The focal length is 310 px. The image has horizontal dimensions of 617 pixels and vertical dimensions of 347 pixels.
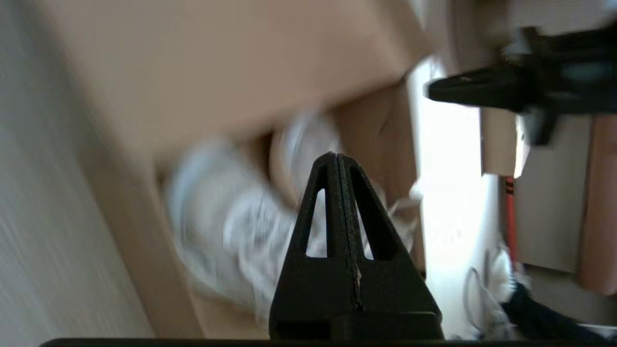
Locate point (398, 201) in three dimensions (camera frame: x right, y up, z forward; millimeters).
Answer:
(118, -31, 407)

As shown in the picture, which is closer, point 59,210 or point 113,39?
point 113,39

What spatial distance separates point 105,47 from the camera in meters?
0.141

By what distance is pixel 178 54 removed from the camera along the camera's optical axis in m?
0.164

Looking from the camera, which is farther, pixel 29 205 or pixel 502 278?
pixel 502 278

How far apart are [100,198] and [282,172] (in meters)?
0.160

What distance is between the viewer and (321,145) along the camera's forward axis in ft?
1.199

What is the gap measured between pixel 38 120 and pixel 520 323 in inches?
60.14

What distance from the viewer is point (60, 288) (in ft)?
0.769

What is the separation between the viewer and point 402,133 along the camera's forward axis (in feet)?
1.239

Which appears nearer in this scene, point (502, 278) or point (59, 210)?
point (59, 210)

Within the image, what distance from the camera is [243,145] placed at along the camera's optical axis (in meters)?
0.305

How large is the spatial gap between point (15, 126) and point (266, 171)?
19.7 centimetres

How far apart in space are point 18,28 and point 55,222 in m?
0.137

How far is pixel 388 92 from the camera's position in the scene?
37.2 centimetres

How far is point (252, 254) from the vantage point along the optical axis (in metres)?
0.264

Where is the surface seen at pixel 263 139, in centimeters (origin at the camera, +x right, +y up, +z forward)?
(-4.5, 3.9, 32.1)

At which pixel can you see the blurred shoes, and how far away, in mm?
[226,226], 246 mm
